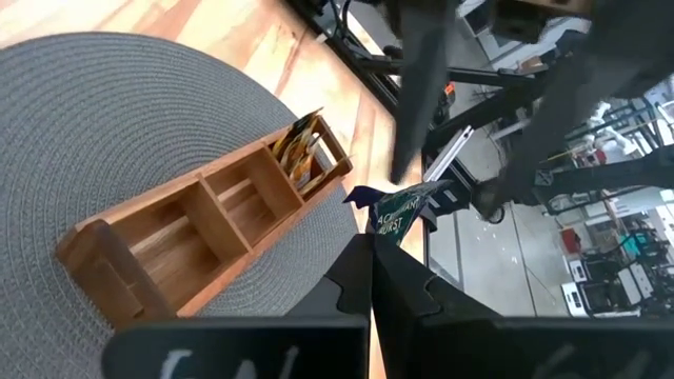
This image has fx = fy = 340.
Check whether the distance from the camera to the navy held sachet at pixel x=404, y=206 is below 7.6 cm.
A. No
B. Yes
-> A. No
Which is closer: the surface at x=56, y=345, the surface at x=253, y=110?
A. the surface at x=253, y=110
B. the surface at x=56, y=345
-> B. the surface at x=56, y=345
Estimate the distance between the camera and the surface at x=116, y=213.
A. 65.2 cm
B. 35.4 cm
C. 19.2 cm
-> C. 19.2 cm
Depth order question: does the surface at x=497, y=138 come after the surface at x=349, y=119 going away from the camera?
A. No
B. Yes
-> B. Yes
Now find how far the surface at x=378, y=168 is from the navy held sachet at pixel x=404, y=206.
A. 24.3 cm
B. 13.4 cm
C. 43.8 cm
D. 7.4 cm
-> C. 43.8 cm
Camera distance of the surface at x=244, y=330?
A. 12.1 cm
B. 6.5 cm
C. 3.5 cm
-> C. 3.5 cm
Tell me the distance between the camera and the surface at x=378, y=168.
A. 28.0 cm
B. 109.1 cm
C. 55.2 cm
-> C. 55.2 cm
